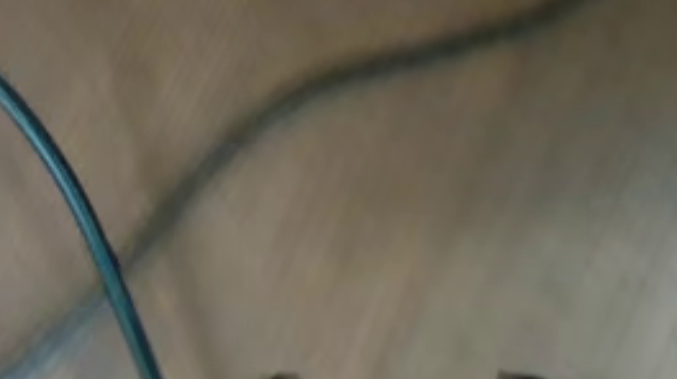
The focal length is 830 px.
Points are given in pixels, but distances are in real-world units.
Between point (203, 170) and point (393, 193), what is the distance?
0.04 metres

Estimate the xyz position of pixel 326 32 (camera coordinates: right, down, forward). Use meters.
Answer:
(-0.002, -0.034, 0.177)

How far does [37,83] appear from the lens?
0.17 metres

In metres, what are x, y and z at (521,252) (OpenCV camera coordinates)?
(0.039, 0.013, 0.174)

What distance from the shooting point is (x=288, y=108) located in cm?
17.5

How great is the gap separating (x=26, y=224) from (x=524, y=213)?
3.97 inches

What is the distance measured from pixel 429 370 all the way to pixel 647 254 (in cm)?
5.2

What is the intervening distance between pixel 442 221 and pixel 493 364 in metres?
0.03

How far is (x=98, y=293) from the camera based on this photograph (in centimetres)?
17.2

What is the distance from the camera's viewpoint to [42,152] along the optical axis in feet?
0.57

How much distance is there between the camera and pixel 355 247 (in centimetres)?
17.3

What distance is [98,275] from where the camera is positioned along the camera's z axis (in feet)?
0.56

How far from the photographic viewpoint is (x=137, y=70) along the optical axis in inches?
6.91

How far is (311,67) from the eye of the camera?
0.18 meters

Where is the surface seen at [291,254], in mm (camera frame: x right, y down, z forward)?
(-9, 13, 173)

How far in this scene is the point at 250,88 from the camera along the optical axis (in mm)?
176

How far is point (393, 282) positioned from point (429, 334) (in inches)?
0.50
